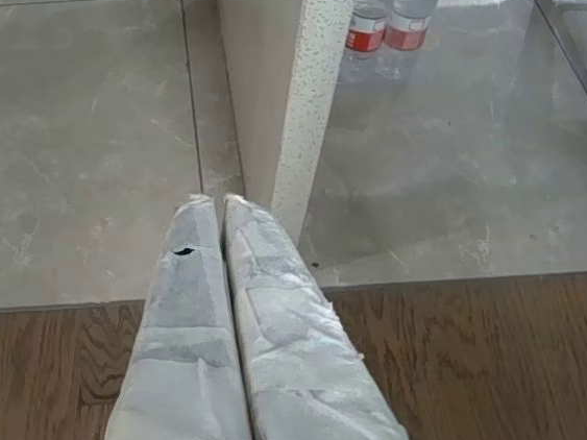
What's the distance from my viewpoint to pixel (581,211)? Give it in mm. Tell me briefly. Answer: Pixel (581,211) is at a depth of 1029mm.
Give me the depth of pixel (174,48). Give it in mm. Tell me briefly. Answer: Relative to the camera, pixel (174,48) sits at a depth of 1130mm.
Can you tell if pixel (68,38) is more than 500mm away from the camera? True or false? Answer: True.
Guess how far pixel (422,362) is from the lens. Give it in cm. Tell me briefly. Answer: In this image, the depth of pixel (422,362) is roughly 85.9cm.
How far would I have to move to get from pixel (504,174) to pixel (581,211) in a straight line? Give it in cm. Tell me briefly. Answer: The segment joining pixel (504,174) and pixel (581,211) has a length of 11.0cm.
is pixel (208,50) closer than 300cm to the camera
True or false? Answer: True.
